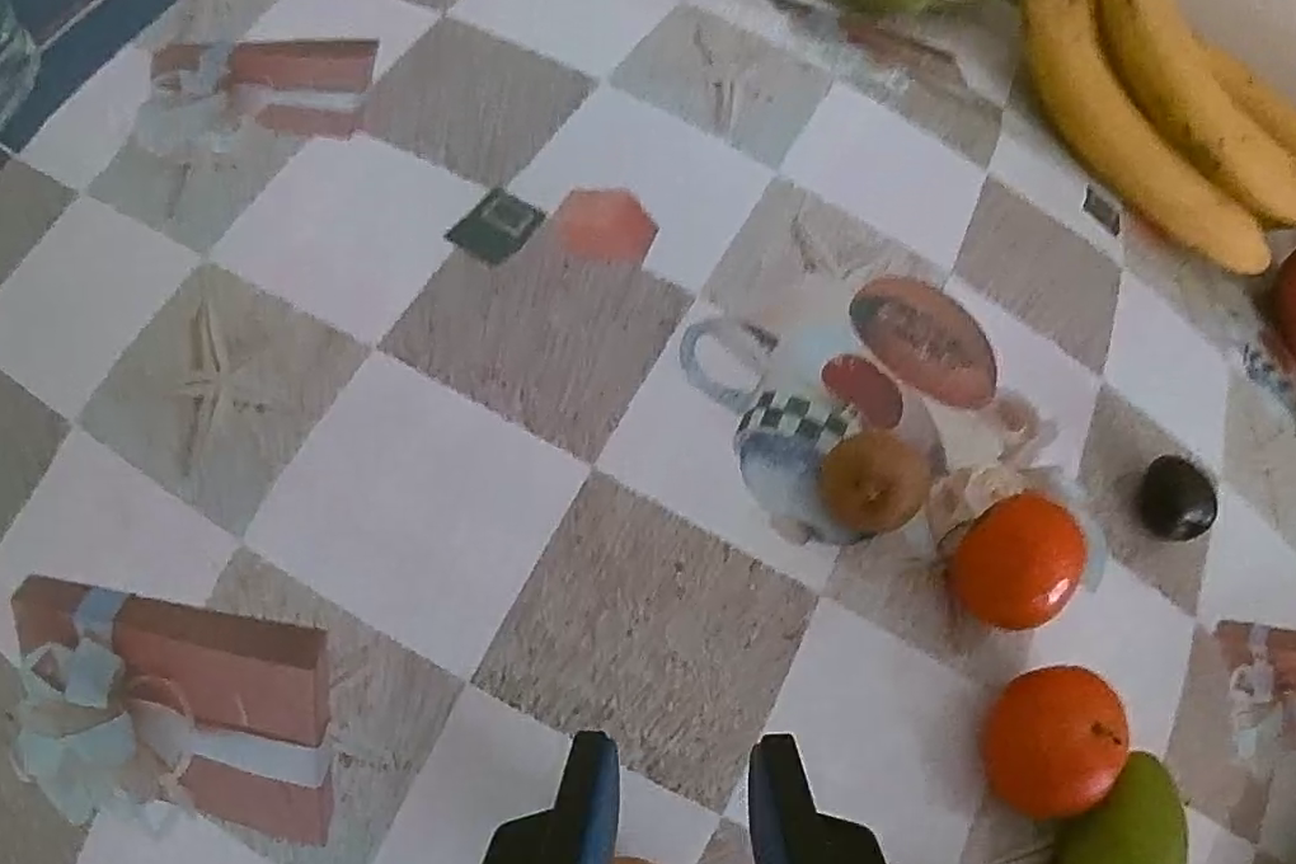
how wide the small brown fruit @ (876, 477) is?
The width of the small brown fruit @ (876, 477) is 2.7 centimetres.
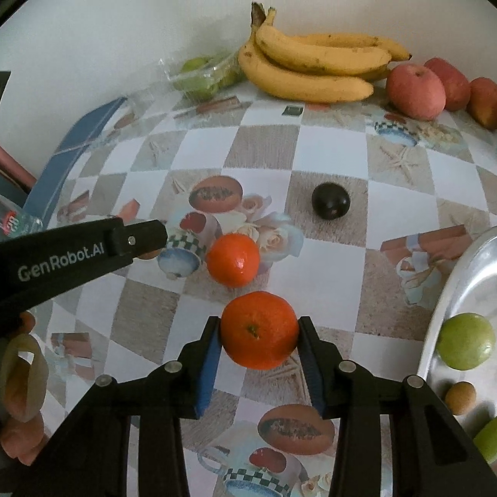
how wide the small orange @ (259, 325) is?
The width of the small orange @ (259, 325) is 3.7 centimetres.
